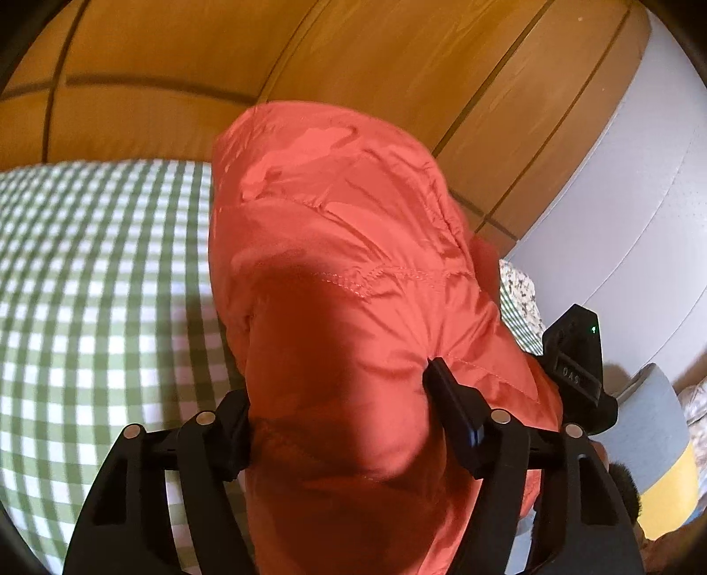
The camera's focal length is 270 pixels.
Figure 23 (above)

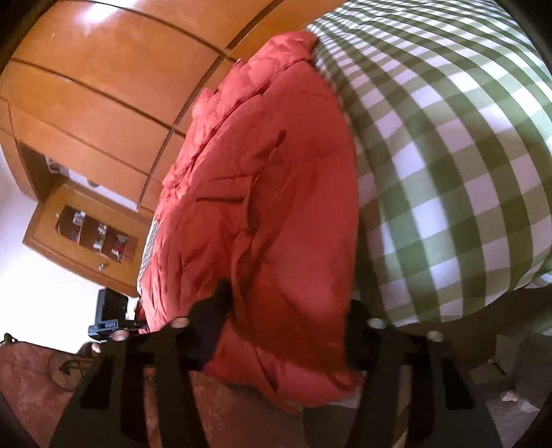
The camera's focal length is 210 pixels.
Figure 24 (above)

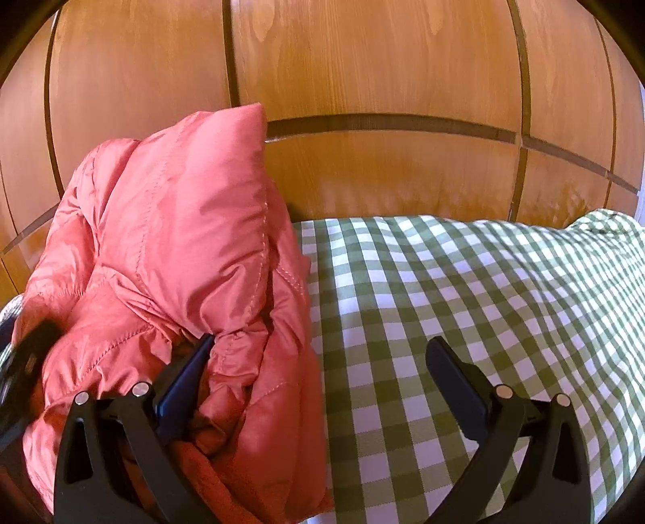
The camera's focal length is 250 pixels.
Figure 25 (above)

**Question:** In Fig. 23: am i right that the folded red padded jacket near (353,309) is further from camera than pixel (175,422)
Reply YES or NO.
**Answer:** NO

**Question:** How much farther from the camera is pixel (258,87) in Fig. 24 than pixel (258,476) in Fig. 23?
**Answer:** 0.167 m

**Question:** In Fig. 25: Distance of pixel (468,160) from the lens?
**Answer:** 0.302 m

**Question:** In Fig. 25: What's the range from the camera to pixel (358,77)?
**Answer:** 0.241 m

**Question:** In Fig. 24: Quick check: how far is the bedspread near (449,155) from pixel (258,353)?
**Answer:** 0.143 m

